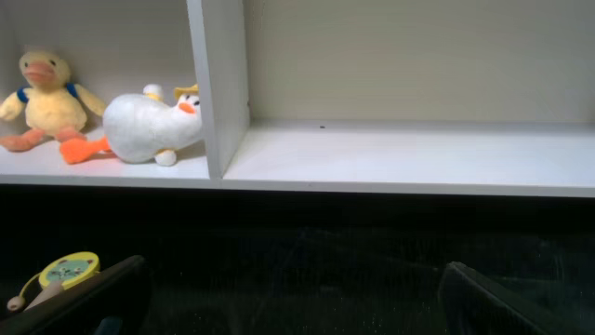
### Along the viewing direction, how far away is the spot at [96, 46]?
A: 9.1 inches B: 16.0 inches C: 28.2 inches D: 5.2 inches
B

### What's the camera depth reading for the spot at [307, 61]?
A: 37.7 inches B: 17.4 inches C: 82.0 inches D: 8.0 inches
B

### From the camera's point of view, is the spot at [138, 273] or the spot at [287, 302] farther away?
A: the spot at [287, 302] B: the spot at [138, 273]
A

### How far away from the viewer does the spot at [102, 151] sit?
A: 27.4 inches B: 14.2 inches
B

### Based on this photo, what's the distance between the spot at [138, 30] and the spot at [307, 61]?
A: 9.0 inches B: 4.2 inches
A

